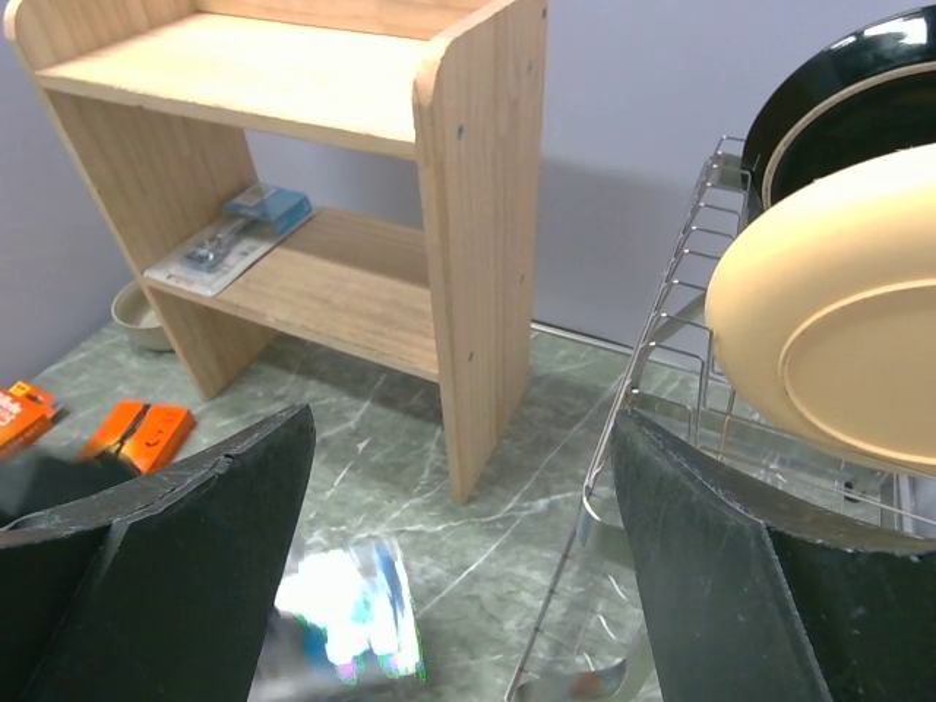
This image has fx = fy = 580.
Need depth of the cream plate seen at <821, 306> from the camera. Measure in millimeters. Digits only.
236
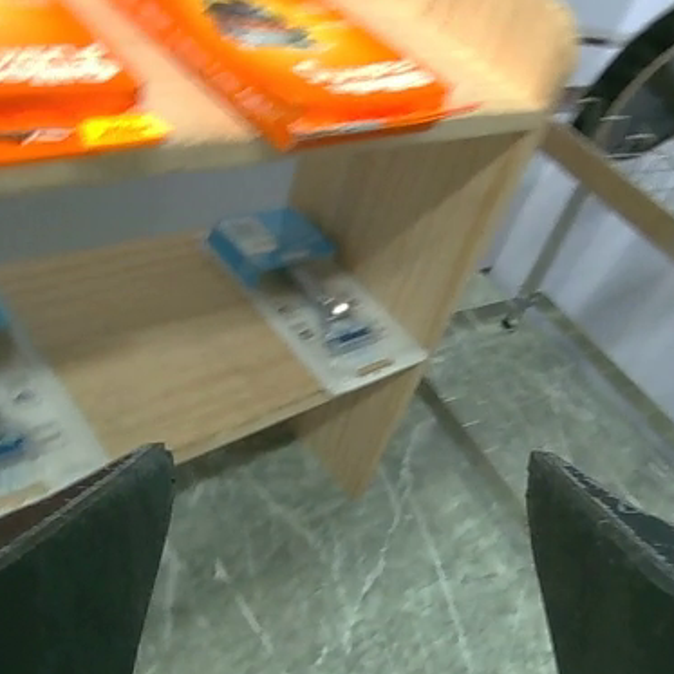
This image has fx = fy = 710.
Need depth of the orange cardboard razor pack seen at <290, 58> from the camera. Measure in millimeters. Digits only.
314
